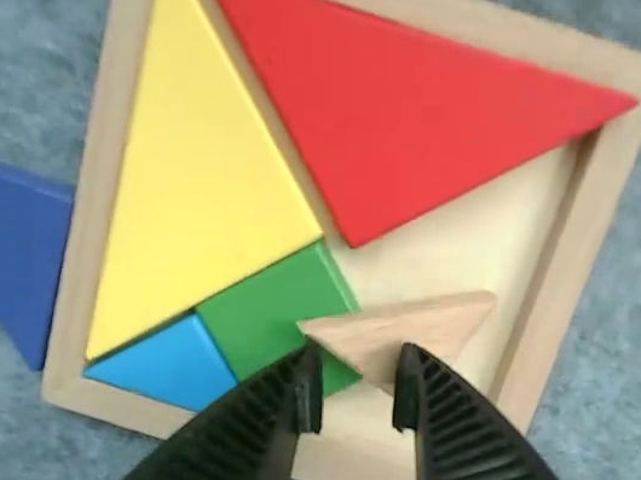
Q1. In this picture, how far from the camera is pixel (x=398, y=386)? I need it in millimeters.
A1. 112

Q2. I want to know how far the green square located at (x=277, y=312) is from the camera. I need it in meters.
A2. 0.130

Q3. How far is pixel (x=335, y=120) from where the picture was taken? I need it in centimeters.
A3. 12.0

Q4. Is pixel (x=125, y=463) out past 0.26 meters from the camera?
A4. Nope

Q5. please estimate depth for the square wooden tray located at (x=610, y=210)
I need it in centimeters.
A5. 11.8

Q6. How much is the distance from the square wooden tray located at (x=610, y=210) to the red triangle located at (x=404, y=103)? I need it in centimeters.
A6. 5.2

